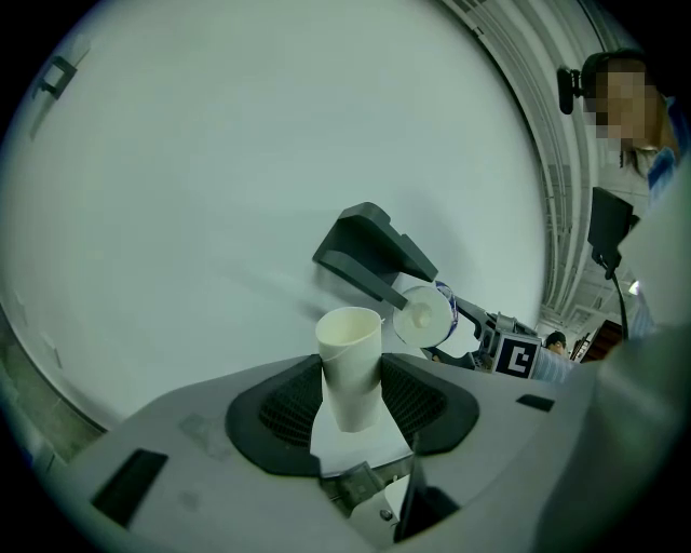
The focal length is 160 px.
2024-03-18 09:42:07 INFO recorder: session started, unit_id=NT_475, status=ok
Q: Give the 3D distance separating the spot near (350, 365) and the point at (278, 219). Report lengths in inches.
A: 8.8 in
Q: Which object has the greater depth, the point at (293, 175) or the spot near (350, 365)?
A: the point at (293, 175)
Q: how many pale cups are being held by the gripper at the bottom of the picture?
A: just one
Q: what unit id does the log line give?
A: the unit id in the log line is NT_475.
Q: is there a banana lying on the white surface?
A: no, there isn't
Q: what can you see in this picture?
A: there's a gripper holding a pale cup-like thing, a dark angular holder, a round whitish object, a black and white square marker, a white surface and a couple of people off to the right.
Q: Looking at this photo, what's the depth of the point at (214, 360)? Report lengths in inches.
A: 8.9 in
